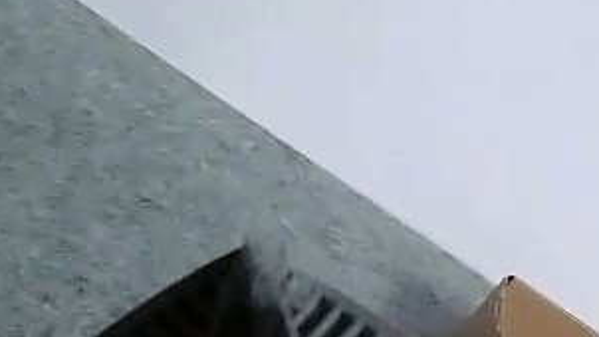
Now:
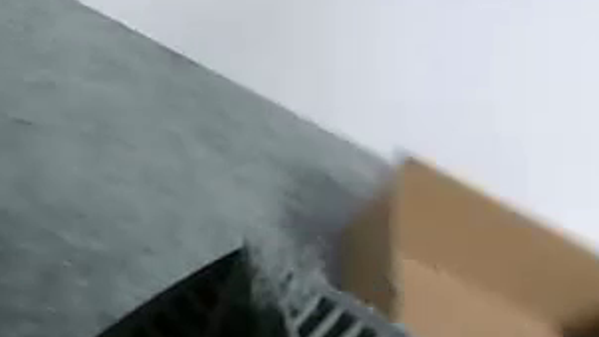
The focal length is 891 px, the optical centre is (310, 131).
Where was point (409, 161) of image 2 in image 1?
[511, 280]
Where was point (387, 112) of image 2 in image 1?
[490, 227]
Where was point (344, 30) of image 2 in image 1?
[455, 143]
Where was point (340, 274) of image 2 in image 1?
out of view
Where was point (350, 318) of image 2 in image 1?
on the gripper
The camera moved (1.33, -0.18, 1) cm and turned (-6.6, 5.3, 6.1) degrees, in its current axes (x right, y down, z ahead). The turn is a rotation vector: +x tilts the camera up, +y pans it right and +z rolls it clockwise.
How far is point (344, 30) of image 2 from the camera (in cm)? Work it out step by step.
In image 1: (455, 143)
Lens distortion: small
Corrected for the turn = (455, 143) rotated by (6.6, -5.3, -6.1) degrees = (367, 30)
Disparity in x = 367 - 344 = 23 px
Pixels from centre = 367 - 310 = 57 px
Depth = (focal length * move right - pixels from centre * move ahead) / disparity = (891 * 1.33 - 57 * 1) / 23 = (1185.03 - 57) / 23 = 1128.03 / 23 = 49.0 cm
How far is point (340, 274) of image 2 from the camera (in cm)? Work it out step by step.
In image 1: out of view, so can't triangulate
Depth ~ 41.6 cm
